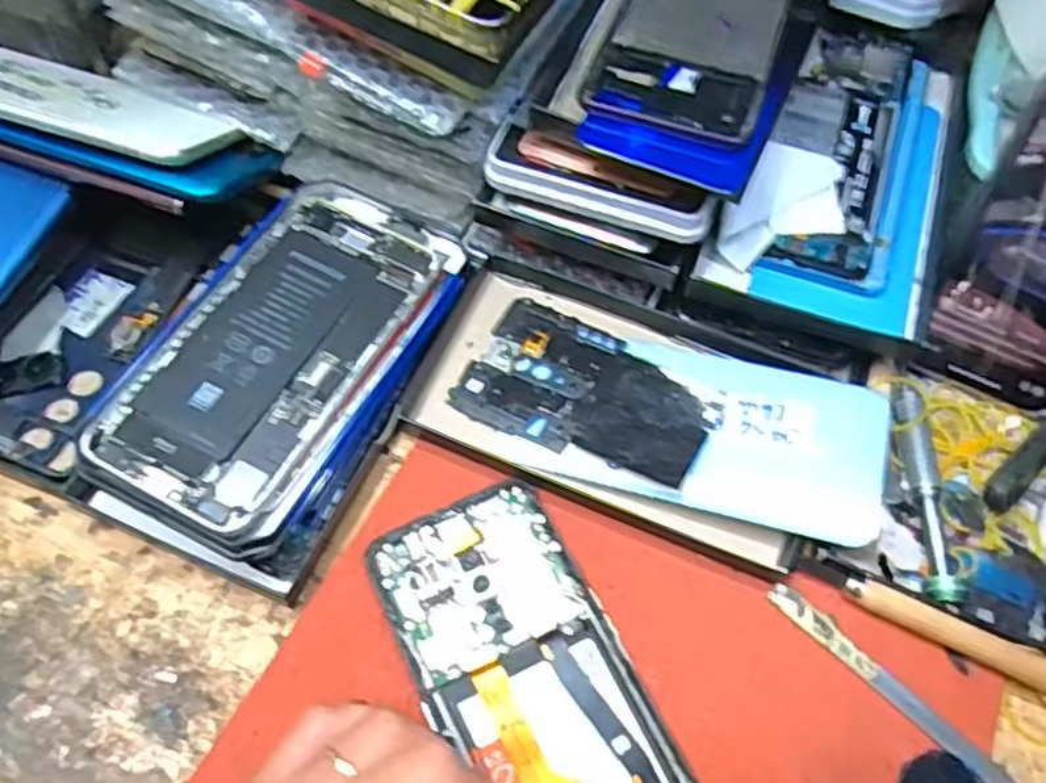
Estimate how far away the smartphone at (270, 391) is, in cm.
35.6
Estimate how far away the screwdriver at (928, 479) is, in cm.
35.3
